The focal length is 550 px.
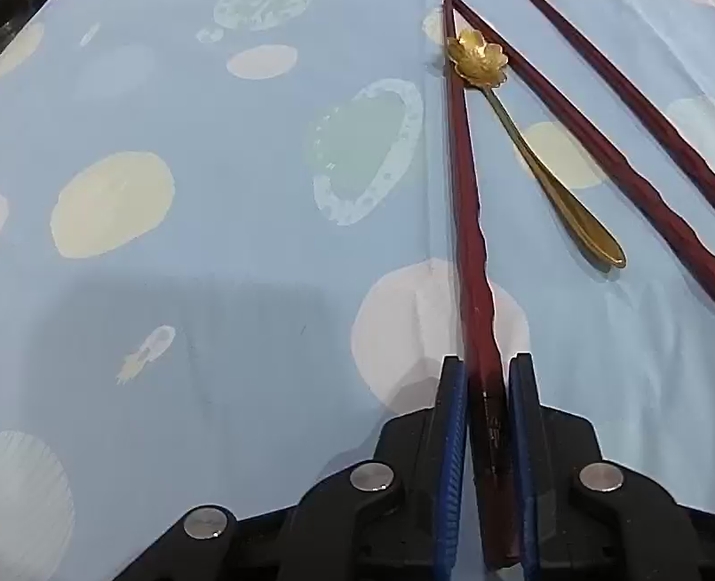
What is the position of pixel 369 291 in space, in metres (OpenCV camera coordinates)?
(0.003, 0.000, 0.147)

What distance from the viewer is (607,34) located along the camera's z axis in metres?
0.216

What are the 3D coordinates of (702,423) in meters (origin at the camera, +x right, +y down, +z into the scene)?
(0.084, 0.036, 0.115)

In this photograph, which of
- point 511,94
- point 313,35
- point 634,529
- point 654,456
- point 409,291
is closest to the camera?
point 634,529

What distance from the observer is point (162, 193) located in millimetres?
172

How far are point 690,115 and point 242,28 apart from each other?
7.96 inches

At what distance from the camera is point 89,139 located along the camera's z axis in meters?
0.191

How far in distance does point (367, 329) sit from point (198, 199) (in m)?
0.072

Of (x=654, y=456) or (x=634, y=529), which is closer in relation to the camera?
(x=634, y=529)

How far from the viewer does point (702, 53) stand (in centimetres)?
20.8

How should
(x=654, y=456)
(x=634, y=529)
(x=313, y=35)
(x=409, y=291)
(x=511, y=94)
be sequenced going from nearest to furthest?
(x=634, y=529) → (x=654, y=456) → (x=409, y=291) → (x=511, y=94) → (x=313, y=35)

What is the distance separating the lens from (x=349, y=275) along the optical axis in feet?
0.493

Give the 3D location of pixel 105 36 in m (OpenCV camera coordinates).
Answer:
(-0.137, -0.121, 0.238)

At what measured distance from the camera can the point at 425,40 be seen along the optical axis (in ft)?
0.707

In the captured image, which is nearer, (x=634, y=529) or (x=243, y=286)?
(x=634, y=529)

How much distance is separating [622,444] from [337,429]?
0.221ft

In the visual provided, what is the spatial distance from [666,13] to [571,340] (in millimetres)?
216

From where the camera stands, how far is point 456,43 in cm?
19.2

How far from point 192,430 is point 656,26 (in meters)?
0.268

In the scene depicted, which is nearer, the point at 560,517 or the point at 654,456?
the point at 560,517

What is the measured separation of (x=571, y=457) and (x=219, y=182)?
0.445ft

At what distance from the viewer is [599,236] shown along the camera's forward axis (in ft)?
0.482

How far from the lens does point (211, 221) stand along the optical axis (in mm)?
164
